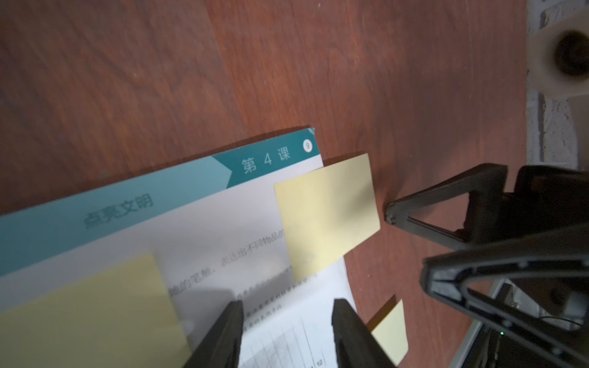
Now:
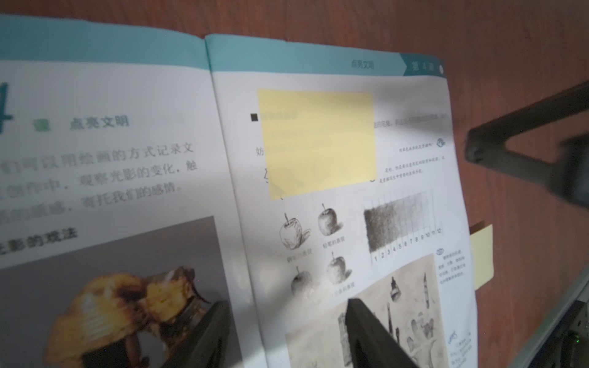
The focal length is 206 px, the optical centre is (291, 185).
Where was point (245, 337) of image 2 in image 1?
out of view
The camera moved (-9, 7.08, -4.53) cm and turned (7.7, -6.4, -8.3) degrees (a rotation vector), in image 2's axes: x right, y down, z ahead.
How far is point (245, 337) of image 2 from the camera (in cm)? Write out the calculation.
In image 1: out of view, so can't triangulate
Depth ≈ 10.1 cm
